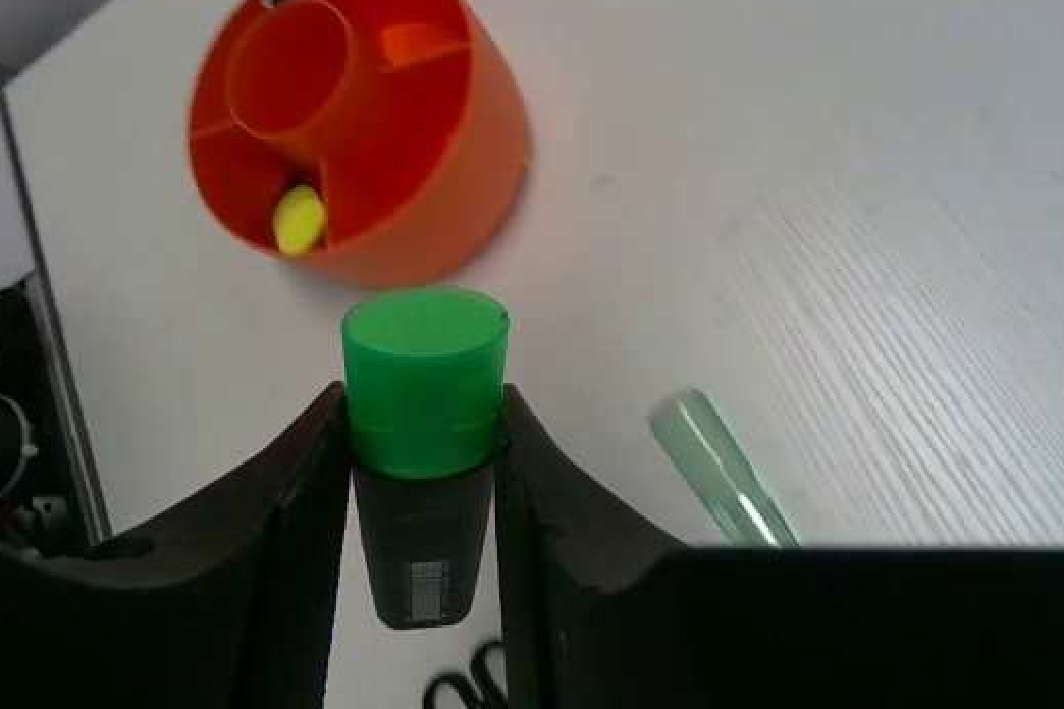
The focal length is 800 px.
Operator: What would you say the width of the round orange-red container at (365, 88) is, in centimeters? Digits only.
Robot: 15
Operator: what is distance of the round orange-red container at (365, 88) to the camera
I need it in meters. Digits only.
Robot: 0.33
